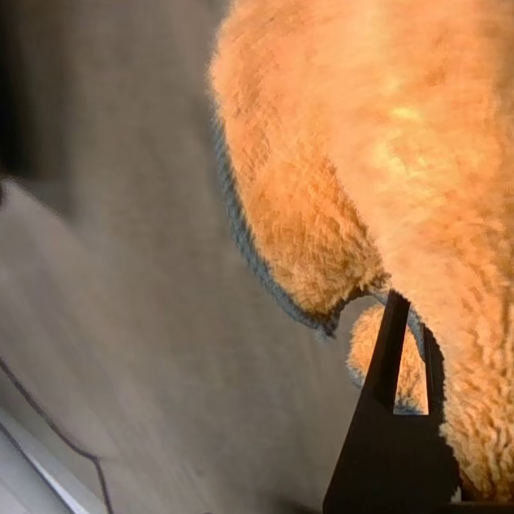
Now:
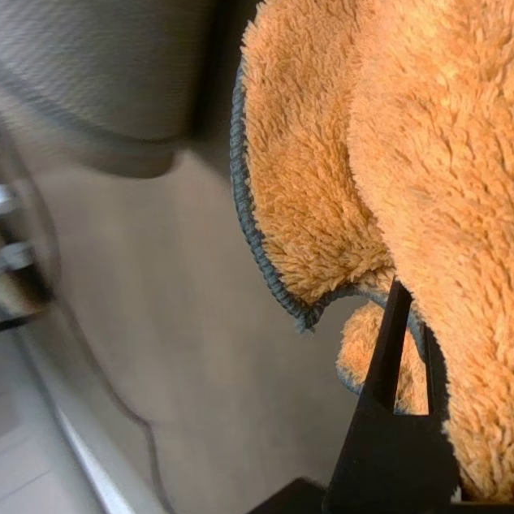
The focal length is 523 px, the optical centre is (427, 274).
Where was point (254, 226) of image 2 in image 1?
moved
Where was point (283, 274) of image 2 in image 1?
moved
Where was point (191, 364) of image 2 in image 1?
[108, 401]
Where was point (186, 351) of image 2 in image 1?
[99, 388]
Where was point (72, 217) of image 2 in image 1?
out of view
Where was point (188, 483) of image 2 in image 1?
[146, 511]
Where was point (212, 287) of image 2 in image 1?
[97, 327]
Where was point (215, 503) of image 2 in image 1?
out of view
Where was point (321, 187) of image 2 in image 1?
moved
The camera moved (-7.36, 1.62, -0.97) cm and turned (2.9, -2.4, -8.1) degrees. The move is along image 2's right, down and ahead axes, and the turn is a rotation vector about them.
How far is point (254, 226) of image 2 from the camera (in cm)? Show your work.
Same point in image 1: it moved, so can't triangulate
Depth by eye ~ 10.9 cm
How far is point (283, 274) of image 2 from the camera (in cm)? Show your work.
Same point in image 1: it moved, so can't triangulate
Depth by eye ~ 11.1 cm
